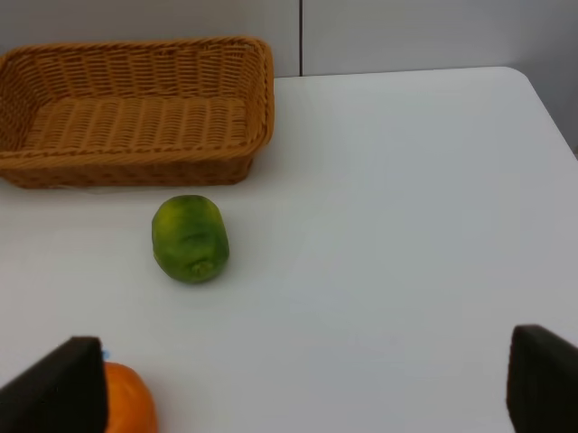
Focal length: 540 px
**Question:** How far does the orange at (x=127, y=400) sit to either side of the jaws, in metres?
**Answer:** Left by 0.103 metres.

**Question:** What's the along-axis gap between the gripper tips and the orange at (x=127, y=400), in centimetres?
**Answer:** 17.2 centimetres.

